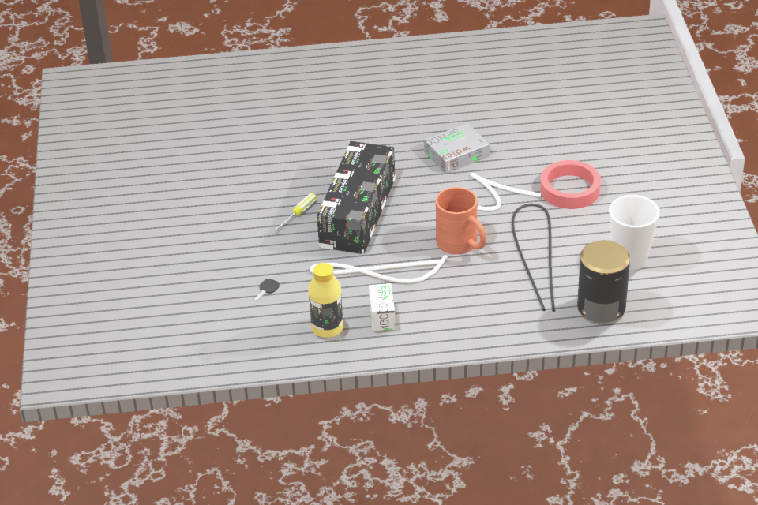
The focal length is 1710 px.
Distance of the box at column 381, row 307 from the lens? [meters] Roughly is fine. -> 2.6m.
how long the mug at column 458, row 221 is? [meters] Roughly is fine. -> 0.1m.
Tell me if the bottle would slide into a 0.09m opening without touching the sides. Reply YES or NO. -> YES.
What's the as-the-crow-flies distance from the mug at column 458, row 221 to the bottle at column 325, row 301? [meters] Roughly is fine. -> 0.3m.
